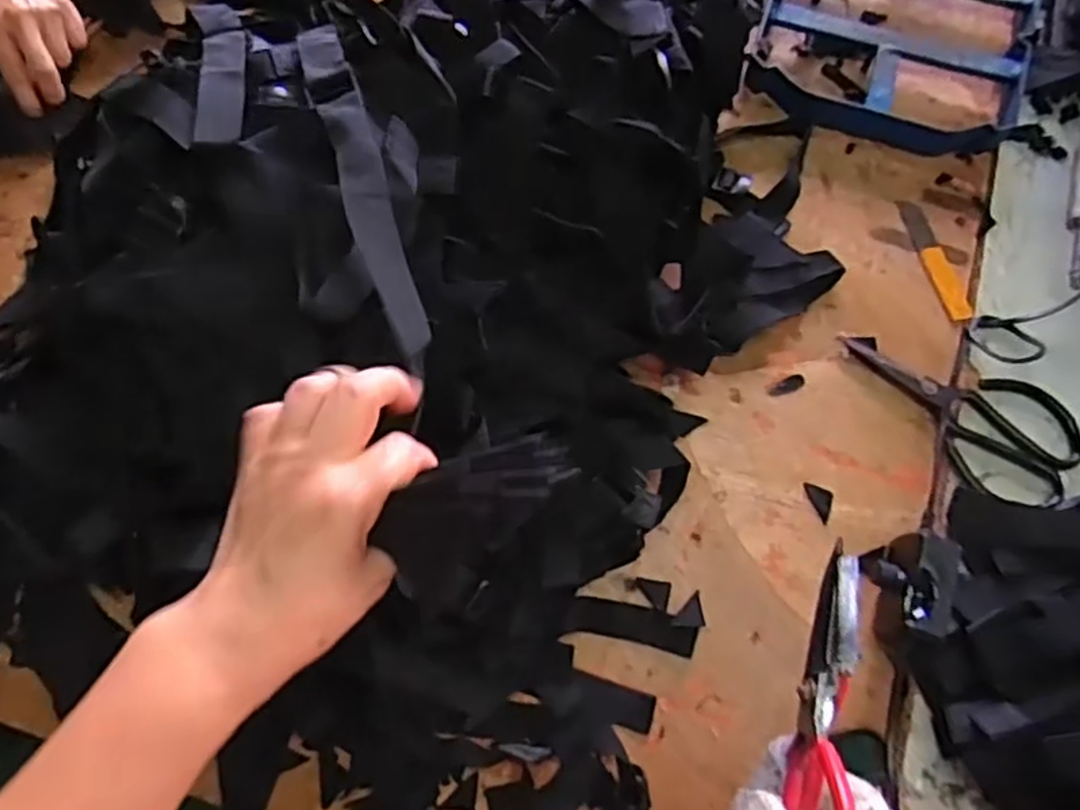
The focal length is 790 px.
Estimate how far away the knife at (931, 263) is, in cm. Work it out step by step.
Edges: (908, 201), (969, 321)
Real size parallel to the image plane ≈ 10.7 cm
Apparent size = √((969 - 908)² + (321 - 201)²) = 135 px
Distance = focal length × real size / apparent size = 790 × 10.7 / 135 = 62.6 cm
